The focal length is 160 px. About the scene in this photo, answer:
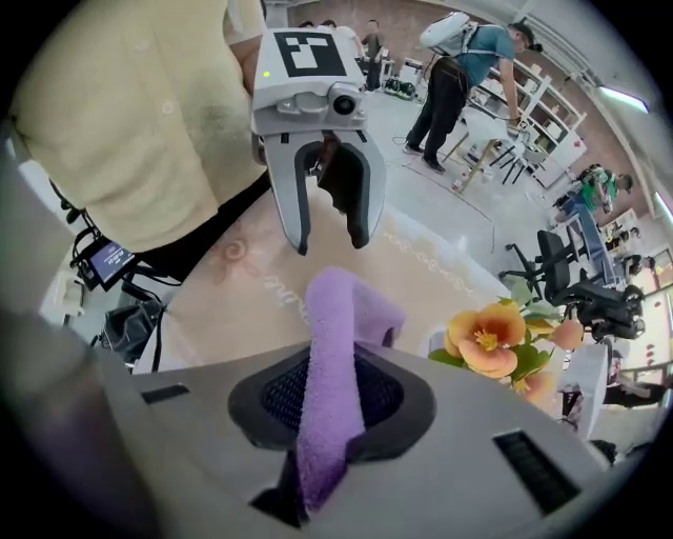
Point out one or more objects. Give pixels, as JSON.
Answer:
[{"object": "cloth", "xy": [328, 358]}]

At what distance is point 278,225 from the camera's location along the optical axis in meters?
0.241

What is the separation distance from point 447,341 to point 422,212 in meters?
1.296

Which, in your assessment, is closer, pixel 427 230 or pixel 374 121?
pixel 427 230

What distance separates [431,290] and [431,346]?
7.9cm

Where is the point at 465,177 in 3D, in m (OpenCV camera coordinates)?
(1.280, -0.868, 1.222)

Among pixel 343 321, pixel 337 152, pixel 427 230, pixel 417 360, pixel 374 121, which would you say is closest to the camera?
pixel 417 360

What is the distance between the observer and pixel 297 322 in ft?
0.626

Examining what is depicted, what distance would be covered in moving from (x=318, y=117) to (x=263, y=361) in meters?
0.177

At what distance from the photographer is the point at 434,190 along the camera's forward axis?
4.108 feet

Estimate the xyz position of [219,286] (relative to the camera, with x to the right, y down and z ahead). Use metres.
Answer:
(-0.175, 0.034, 0.203)

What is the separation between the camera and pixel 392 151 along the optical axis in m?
1.415

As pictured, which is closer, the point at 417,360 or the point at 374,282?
the point at 417,360

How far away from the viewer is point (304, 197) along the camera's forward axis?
4.48 inches

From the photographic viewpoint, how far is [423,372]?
60 mm

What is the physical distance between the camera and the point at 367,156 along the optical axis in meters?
0.131

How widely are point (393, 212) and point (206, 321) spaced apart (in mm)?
339

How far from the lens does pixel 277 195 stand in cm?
10.7
